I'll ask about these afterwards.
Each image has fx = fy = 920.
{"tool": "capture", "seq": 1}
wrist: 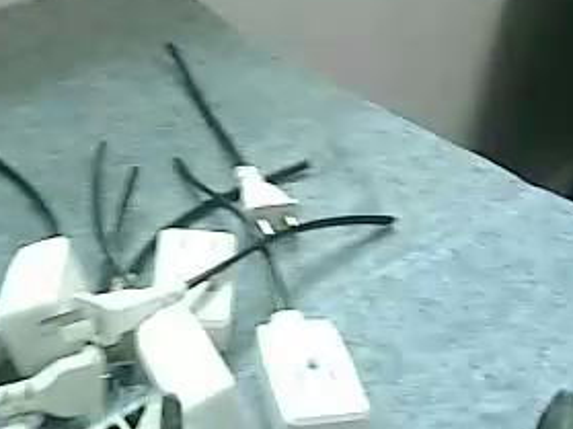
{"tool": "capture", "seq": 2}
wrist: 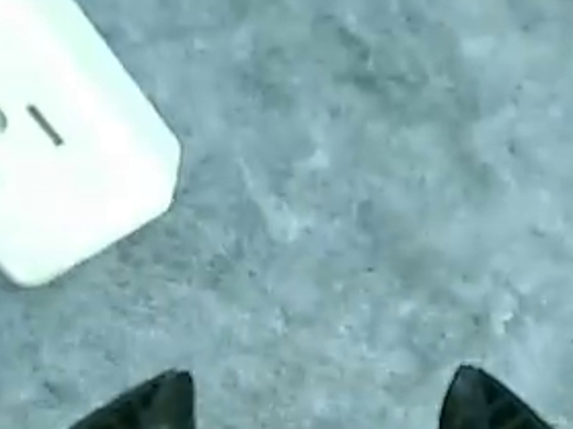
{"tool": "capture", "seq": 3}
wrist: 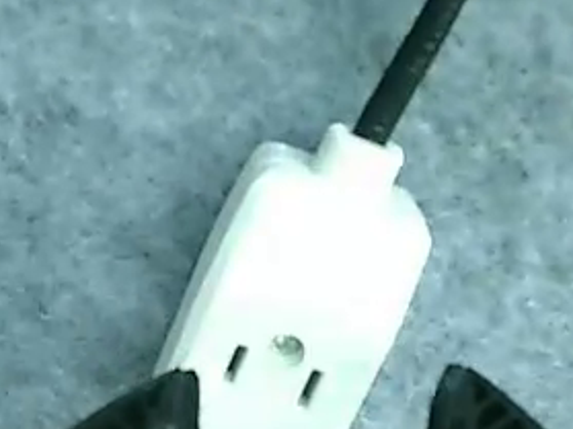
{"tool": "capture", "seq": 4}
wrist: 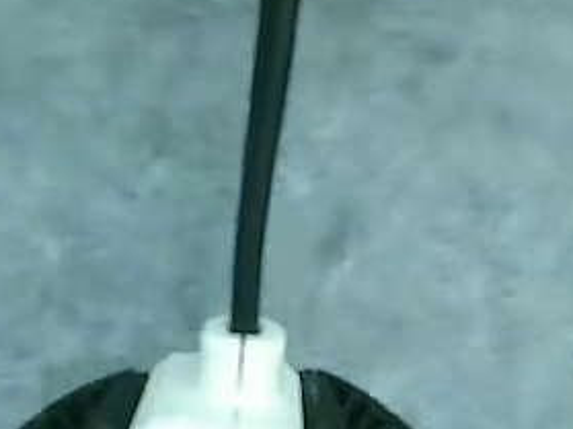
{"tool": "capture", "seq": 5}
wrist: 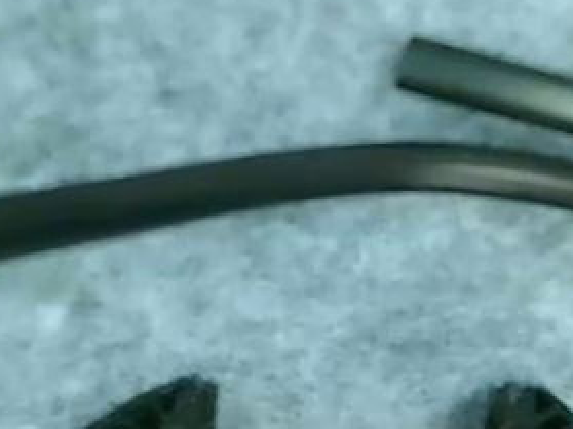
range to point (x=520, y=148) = 15.5 centimeters.
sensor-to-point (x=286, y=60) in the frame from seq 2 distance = 14.1 centimeters.
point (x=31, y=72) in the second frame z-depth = 11.9 centimeters.
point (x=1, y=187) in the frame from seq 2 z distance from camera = 12.6 centimeters.
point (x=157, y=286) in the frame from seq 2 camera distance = 15.7 centimeters.
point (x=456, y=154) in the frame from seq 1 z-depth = 49.1 centimeters.
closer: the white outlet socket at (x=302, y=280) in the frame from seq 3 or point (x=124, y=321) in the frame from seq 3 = The white outlet socket at (x=302, y=280) in the frame from seq 3.
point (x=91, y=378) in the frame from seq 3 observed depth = 15.6 centimeters.
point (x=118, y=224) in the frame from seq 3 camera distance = 14.7 centimeters.
